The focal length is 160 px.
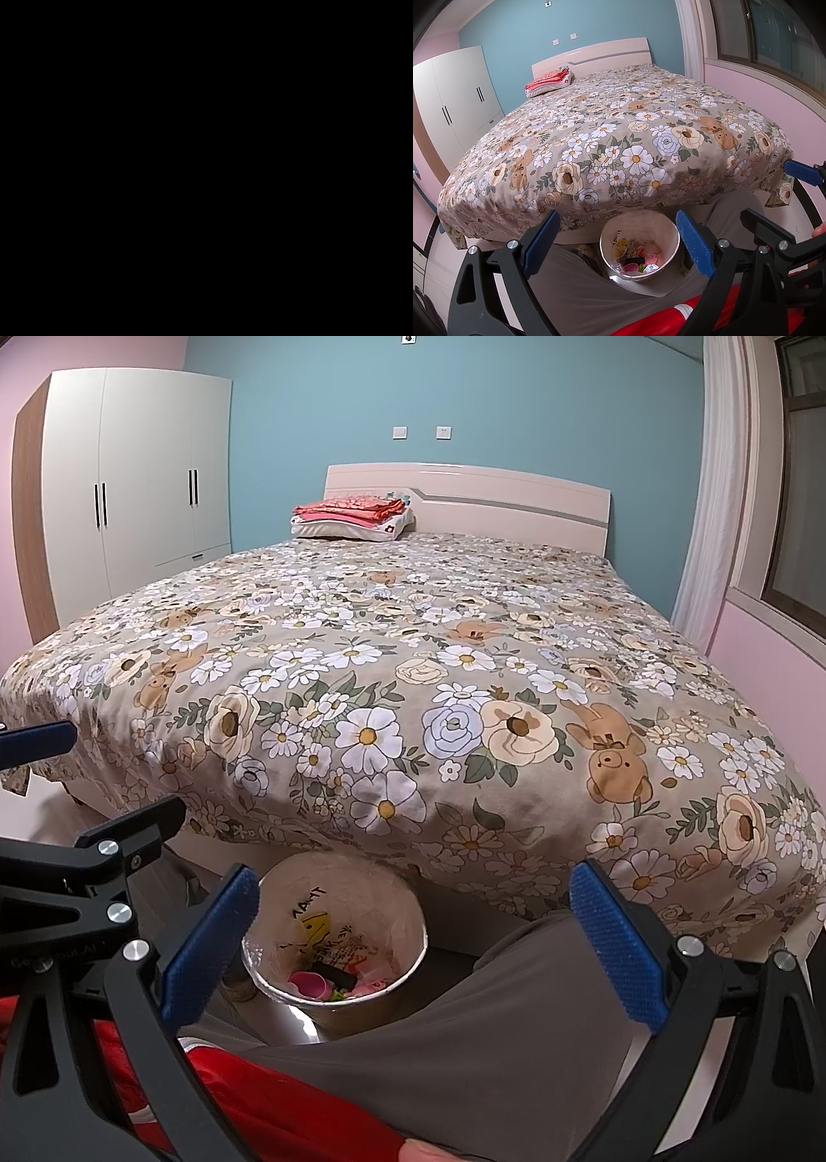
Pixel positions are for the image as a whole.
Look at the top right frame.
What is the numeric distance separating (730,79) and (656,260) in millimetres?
1778

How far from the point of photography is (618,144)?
39.9 centimetres

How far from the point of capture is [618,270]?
1.259ft

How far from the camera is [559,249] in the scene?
1.135 ft

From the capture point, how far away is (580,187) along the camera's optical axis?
382 millimetres

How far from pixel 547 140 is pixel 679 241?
21.36 inches

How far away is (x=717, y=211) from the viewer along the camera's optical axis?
349 mm

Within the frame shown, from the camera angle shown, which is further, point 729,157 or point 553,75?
point 553,75

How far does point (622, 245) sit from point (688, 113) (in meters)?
0.570

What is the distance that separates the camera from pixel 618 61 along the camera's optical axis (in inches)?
73.55

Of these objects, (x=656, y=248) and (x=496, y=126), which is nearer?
(x=656, y=248)

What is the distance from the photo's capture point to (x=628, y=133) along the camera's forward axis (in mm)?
418

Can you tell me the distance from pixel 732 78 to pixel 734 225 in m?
1.662

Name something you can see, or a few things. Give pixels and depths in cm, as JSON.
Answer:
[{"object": "floral cover", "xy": [609, 129], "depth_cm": 44.9}, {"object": "white lined trash bin", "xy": [674, 239], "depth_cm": 46.0}]

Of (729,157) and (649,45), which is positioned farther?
(649,45)

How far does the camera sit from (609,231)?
522 mm

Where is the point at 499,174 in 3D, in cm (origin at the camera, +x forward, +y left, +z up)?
(41.2, 39.1, -1.7)

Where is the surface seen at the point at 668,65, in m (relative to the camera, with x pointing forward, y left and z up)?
(1.941, -0.779, 1.581)
